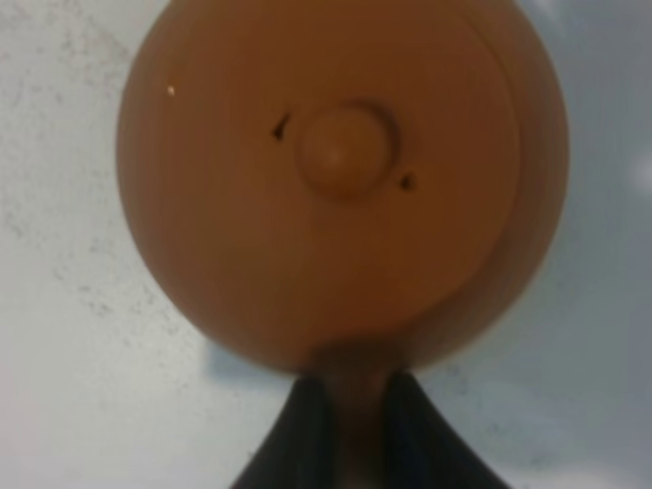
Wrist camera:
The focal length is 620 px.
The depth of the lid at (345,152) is 11.9 cm.
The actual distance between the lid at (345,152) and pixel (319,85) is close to 1.5 cm.
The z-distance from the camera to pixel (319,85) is 12.1 cm.
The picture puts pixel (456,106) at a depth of 12.6 cm.
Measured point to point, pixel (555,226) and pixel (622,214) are 2.0 cm apart.
